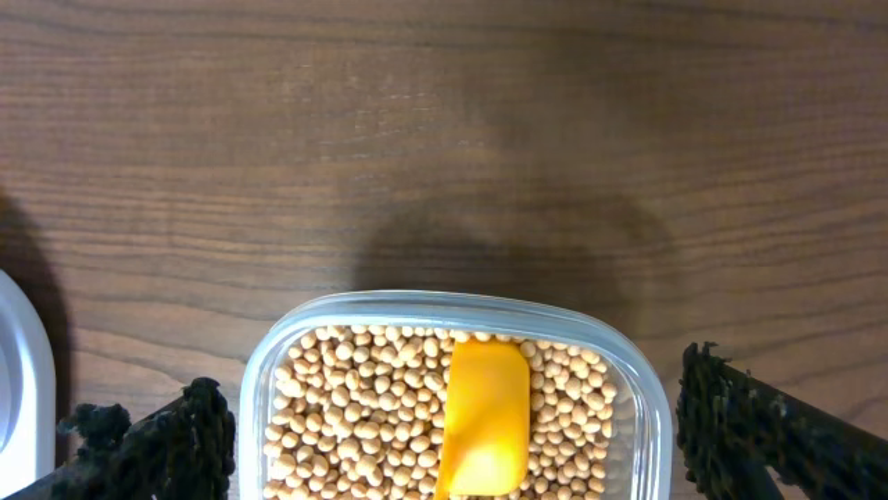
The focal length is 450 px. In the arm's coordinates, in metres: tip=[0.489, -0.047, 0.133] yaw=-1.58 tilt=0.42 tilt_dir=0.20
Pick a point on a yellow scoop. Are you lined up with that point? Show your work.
Yellow scoop: pixel (482, 471)
Going straight down, the gripper lands at: (460, 333)
Gap right in the image: about 0.009 m
Gap up in the image: about -0.046 m
Image right, in the arm's axes = (cos(yaw), sin(yaw)) = (cos(-1.58), sin(-1.58)) = (-0.009, -1.000)
Image up, in the arm's axes = (-sin(yaw), cos(yaw)) = (1.000, -0.009)
Move = gap right * image right + gap up * image up = 0.009 * (-0.009, -1.000) + (-0.046) * (1.000, -0.009) = (-0.046, -0.009) m
New position = tip + move = (0.489, -0.047) + (-0.046, -0.009) = (0.443, -0.056) m
Distance to move = sqrt((-0.046)^2 + (-0.009)^2) = 0.047 m
Lined up (within 0.02 m)? 0.047 >= 0.02, so no
